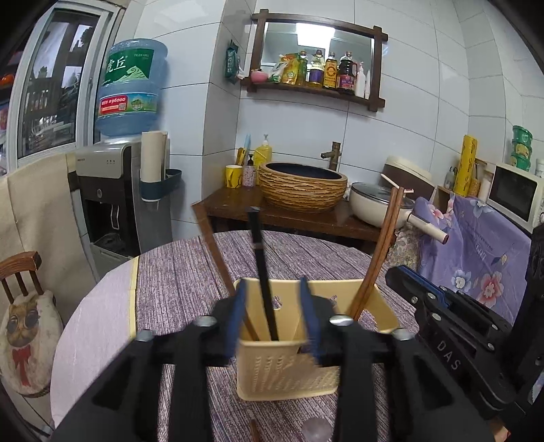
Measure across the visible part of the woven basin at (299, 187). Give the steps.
Real size ≈ 33.4 cm
Edge pixels: (259, 181), (342, 195)
Size in pixels = √((342 − 259)² + (195 − 181)²) = 84 px
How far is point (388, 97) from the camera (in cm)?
85.6
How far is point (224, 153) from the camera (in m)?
0.97
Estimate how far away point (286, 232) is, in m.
0.76
